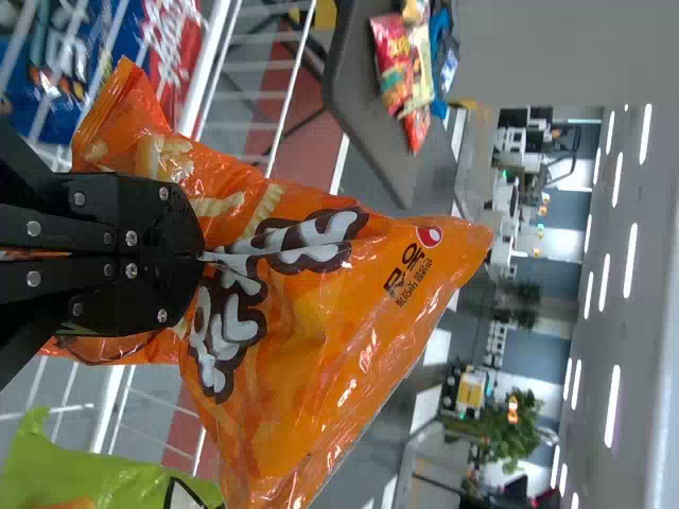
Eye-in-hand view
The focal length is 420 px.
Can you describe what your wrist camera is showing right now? A black gripper is pinching a shiny orange snack bag with Korean lettering, above a white wire rack holding other colourful packages. More snack packets lie on a dark surface nearby. Behind them is a large indoor room with ceiling lights and a green plant, and the picture appears turned on its side.
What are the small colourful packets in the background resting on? The small colourful packets are resting on a dark grey surface that looks like a tabletop.
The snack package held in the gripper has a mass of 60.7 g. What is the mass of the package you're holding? The package I'm holding has a mass of 60.7 g.
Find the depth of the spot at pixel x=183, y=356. The depth is 0.199 metres.
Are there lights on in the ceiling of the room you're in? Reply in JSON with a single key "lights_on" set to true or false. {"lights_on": true}
